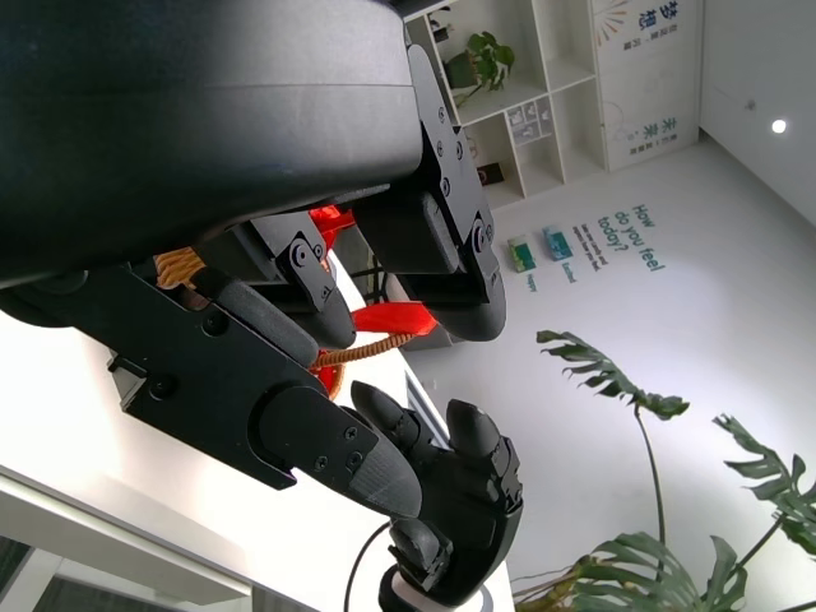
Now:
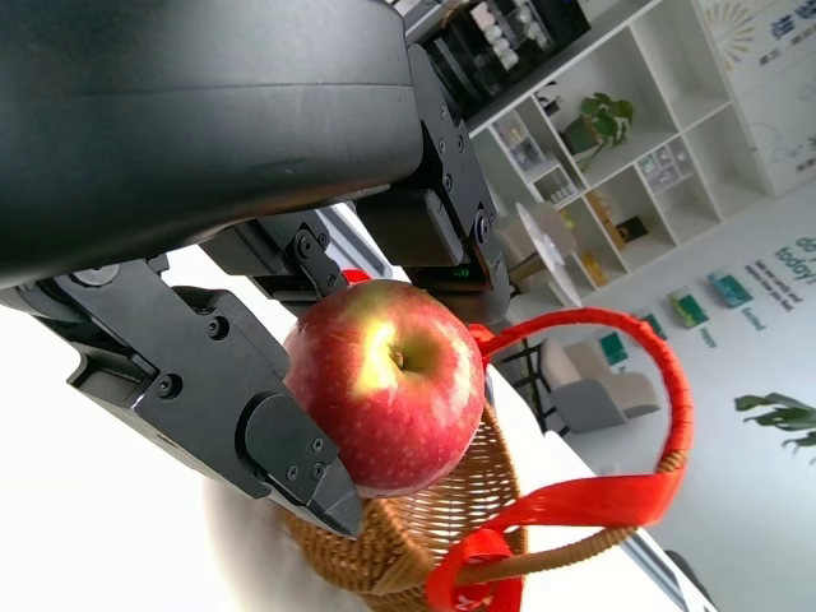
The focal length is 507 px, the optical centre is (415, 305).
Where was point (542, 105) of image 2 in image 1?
[432, 28]
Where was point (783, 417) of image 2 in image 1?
[568, 351]
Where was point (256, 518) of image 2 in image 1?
hidden
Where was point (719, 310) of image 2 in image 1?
[545, 261]
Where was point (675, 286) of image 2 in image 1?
[515, 233]
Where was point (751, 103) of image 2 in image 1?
[609, 82]
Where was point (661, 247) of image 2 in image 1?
[511, 196]
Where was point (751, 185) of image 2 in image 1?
[594, 157]
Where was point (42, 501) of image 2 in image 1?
out of view
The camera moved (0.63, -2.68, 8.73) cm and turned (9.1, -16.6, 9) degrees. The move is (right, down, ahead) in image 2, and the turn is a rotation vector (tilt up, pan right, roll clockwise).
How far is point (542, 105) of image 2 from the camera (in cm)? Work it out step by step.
Same point in image 1: (432, 28)
Lens distortion: small
With the camera's turn undone = (432, 28) rotated by (-9.1, 16.6, -9) degrees = (540, 106)
Parallax in x = 540 - 542 = -2 px, too small to triangulate
Depth by eye ≈ 375.4 cm
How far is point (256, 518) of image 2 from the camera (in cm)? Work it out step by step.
Same point in image 1: hidden, so can't triangulate
Depth by eye ≈ 28.2 cm
